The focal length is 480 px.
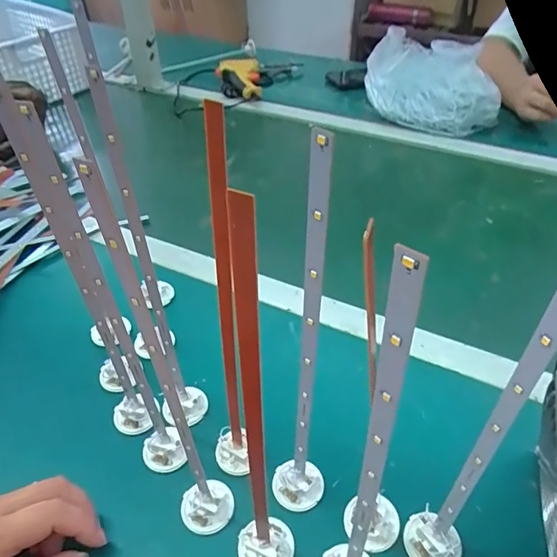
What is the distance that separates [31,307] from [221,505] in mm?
316

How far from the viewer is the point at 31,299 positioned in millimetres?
536

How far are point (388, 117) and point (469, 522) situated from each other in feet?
2.130

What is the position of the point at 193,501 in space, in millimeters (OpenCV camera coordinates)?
(-63, 164, 354)

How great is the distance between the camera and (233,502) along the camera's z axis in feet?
1.194

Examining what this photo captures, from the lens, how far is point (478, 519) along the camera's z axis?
352mm

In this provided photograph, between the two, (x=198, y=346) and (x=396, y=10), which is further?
(x=396, y=10)

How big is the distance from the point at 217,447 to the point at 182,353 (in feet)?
0.371

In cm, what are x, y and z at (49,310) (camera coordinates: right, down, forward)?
(-25.0, 3.5, 52.4)

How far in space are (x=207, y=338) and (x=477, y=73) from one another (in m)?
0.601

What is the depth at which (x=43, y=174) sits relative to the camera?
9.91 inches

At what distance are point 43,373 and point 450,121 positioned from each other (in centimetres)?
68.8

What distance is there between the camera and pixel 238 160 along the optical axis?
0.776 meters

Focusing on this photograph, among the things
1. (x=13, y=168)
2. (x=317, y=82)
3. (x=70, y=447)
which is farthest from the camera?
(x=317, y=82)

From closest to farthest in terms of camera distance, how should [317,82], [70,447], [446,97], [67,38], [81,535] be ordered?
[81,535] → [70,447] → [446,97] → [67,38] → [317,82]

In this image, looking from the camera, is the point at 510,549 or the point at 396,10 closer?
the point at 510,549

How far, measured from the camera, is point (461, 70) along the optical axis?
0.744m

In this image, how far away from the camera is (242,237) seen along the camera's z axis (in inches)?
6.12

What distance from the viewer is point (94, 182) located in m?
0.172

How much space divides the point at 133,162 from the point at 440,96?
23.06 inches

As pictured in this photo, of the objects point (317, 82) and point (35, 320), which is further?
point (317, 82)

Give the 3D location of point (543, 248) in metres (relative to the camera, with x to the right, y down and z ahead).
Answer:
(0.335, -0.037, 0.605)

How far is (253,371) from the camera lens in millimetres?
206
